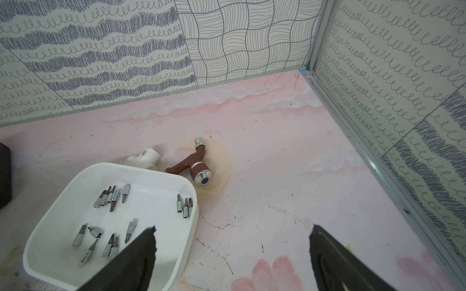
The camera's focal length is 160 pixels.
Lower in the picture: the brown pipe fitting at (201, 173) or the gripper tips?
The gripper tips.
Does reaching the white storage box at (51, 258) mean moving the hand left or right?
Left.
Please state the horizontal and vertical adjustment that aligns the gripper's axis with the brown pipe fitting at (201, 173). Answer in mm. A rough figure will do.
Left: 59 mm, down: 103 mm.
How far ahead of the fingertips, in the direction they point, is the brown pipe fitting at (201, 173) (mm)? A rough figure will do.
About 193 mm.
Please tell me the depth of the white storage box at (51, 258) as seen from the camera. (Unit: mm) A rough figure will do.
About 259 mm.
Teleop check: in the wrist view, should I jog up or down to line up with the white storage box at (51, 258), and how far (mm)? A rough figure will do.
Down: 182 mm.
